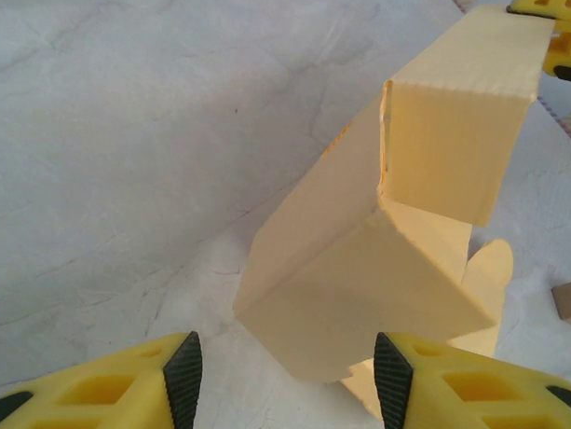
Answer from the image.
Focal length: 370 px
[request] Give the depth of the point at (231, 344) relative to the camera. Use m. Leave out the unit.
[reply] 0.179
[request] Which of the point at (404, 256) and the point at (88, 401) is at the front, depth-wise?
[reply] point at (88, 401)
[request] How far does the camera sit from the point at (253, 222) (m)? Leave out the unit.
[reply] 0.220
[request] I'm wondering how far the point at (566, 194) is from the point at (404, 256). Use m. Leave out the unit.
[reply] 0.466
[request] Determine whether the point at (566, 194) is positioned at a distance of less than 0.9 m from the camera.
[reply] Yes.
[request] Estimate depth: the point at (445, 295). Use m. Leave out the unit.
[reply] 0.107
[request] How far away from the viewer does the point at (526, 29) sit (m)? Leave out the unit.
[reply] 0.149
